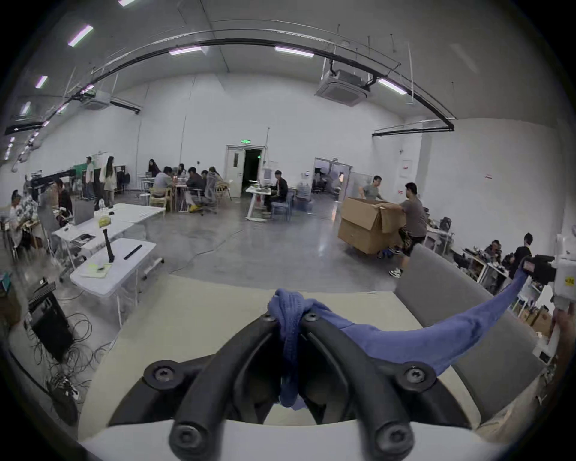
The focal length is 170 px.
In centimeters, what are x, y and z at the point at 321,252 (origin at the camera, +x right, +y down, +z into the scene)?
(63.3, 41.3, 316.7)

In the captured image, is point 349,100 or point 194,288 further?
point 349,100

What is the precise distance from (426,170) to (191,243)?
29.300 feet

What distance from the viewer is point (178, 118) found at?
5.025m

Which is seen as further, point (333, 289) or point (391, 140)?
point (391, 140)

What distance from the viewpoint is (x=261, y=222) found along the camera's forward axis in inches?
169.68

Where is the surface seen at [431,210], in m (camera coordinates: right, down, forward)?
(6.082, -0.856, 5.578)

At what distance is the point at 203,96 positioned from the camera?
4873 mm

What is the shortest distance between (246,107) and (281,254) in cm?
591.3

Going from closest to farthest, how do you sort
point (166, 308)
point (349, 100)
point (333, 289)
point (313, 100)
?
point (166, 308) → point (333, 289) → point (349, 100) → point (313, 100)

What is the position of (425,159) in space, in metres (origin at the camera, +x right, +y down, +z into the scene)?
(6.087, -3.162, 5.511)

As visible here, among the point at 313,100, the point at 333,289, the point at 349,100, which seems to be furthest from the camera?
the point at 313,100

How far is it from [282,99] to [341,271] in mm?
6516

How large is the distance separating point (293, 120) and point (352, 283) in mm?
6207

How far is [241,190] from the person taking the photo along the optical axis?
666.2cm

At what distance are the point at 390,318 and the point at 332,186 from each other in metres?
7.093

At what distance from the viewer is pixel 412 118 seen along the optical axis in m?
5.404

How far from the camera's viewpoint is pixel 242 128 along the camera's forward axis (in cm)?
566.2

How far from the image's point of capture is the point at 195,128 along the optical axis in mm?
5336

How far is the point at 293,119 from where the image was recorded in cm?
576.2

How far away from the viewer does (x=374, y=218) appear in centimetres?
248.0

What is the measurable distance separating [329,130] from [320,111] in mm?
892

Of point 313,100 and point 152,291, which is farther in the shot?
point 313,100
